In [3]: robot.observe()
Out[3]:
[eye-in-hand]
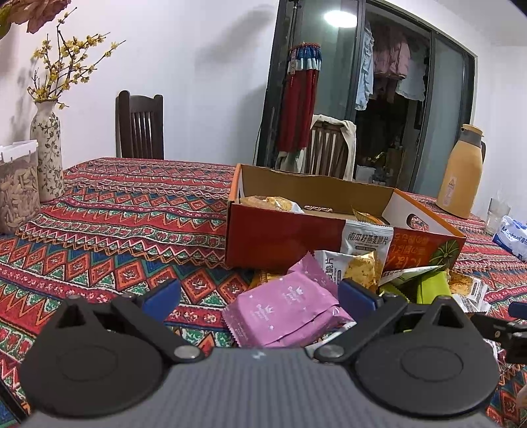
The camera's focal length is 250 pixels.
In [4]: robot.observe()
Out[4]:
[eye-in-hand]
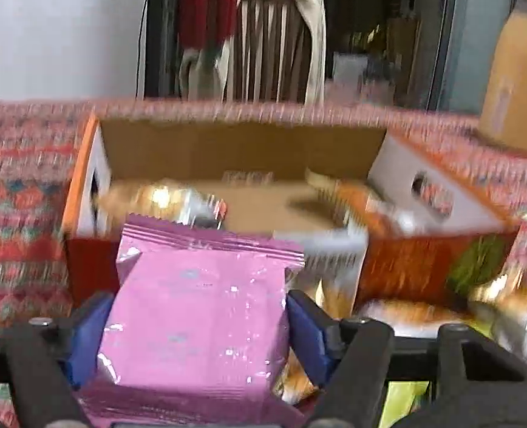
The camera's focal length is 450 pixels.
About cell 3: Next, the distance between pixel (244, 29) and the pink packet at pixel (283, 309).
Approx. 2.08 m

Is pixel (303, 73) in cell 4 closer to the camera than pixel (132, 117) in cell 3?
No

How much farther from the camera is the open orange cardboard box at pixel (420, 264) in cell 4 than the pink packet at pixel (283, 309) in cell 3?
0.12 m

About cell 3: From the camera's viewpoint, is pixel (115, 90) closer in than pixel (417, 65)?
Yes

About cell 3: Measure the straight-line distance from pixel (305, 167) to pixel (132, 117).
Approx. 1.20 m

